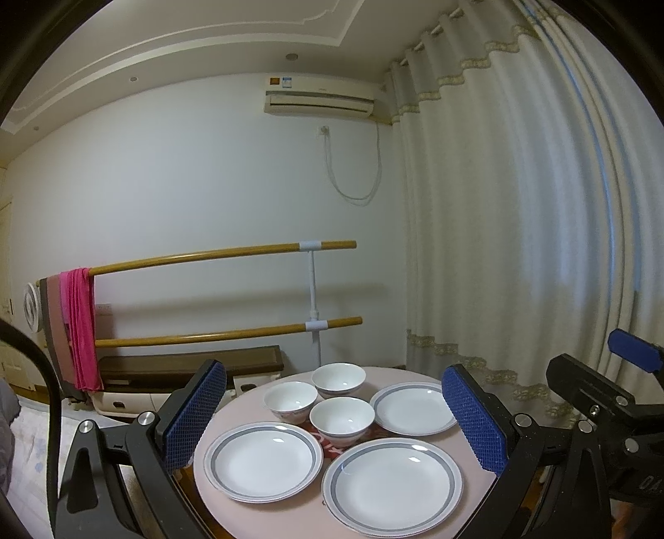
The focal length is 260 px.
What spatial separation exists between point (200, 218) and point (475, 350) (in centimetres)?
184.1

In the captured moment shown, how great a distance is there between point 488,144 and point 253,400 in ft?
4.521

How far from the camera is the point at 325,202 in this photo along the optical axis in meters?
1.732

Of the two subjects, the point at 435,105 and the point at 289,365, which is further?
the point at 289,365

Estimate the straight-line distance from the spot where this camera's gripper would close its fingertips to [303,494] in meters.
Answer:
0.320

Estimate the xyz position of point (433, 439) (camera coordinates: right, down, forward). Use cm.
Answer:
(17.8, 26.8, 37.8)

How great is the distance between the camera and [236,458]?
36.0 cm

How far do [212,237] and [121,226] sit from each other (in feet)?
2.415

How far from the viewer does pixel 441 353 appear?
146.0 centimetres

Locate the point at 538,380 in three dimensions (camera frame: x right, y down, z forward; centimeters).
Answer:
(88.0, 39.6, 79.6)

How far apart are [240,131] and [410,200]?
128.8cm

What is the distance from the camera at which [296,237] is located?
1.700 m

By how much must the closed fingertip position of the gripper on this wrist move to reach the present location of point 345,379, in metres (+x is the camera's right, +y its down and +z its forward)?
(0.028, 0.172, 0.436)

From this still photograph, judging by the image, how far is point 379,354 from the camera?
1959mm

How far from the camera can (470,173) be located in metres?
1.088

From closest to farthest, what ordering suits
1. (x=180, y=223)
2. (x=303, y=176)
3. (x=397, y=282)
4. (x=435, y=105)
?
(x=435, y=105) → (x=180, y=223) → (x=303, y=176) → (x=397, y=282)

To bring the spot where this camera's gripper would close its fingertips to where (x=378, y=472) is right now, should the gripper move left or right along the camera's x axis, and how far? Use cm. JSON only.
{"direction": "right", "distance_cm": 6.9}

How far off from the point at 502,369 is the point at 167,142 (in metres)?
2.483

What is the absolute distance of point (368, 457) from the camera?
353 millimetres

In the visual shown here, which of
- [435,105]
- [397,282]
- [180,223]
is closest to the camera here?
[435,105]

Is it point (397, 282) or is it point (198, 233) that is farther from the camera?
point (397, 282)

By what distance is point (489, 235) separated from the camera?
104.8 centimetres

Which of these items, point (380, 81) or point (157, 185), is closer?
point (157, 185)

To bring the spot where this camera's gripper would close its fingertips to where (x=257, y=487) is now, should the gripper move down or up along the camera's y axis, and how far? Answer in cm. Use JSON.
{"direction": "down", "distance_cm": 26.8}

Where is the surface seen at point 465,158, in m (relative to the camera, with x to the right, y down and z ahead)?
(0.686, -0.679, 1.091)

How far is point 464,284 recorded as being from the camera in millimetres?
1253

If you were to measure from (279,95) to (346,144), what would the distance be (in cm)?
63.2
